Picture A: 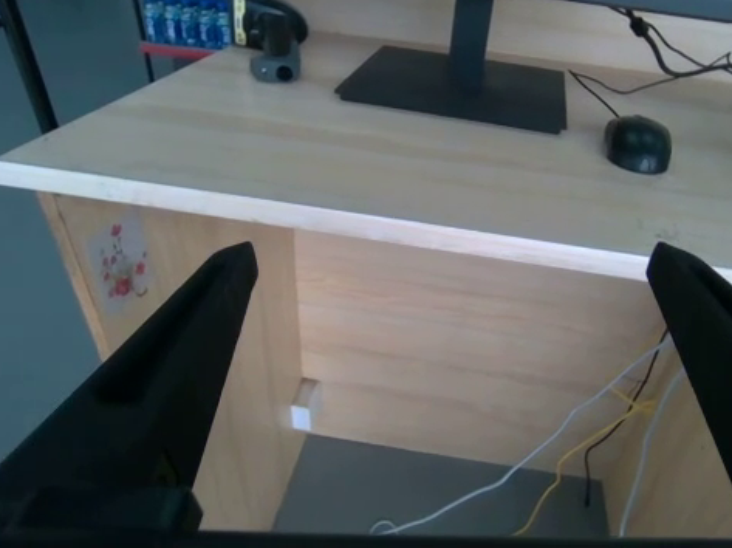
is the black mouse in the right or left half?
right
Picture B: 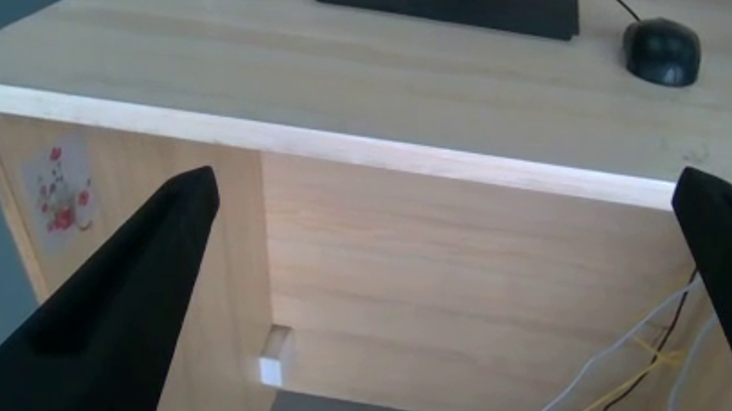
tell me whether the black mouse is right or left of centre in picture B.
right
